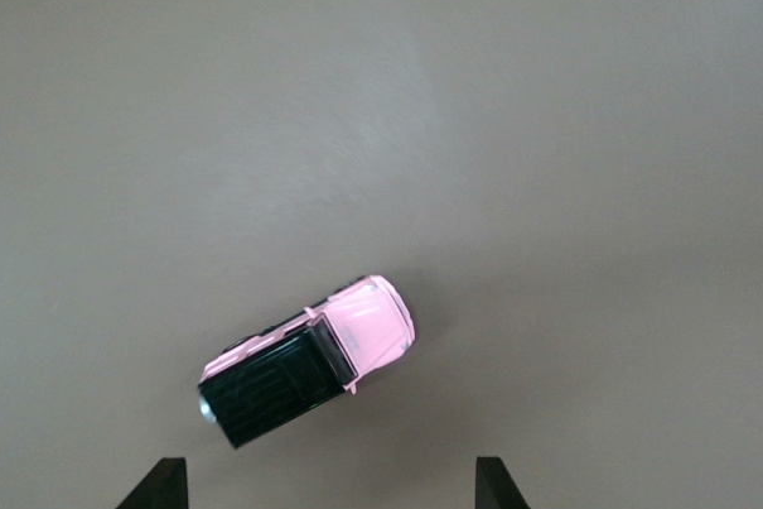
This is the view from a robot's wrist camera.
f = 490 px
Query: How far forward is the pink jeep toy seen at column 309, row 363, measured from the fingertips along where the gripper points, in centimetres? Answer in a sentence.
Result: Only counting the approach direction, the pink jeep toy seen at column 309, row 363 is forward of the fingertip plane by 9.9 cm.
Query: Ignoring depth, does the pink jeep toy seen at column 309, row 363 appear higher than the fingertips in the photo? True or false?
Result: True.
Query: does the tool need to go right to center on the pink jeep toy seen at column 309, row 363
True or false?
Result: false
